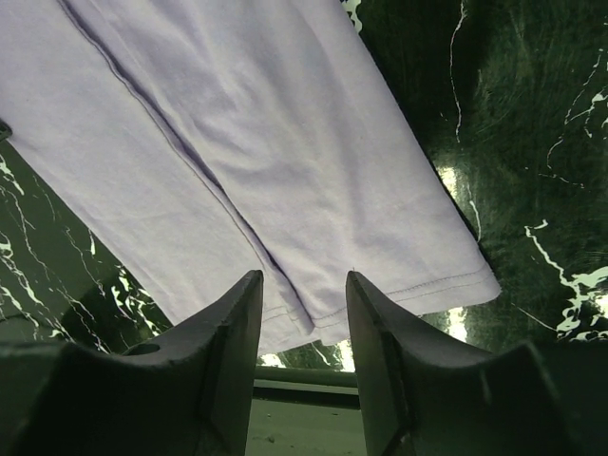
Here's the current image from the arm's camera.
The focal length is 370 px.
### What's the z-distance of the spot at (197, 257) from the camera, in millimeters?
269 millimeters

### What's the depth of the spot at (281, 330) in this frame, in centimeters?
28.3 centimeters

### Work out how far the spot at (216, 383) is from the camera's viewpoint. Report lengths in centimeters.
7.8 centimeters

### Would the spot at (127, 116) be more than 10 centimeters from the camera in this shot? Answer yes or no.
yes

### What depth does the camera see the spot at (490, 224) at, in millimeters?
198 millimeters

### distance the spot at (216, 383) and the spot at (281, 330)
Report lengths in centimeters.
20.9 centimeters

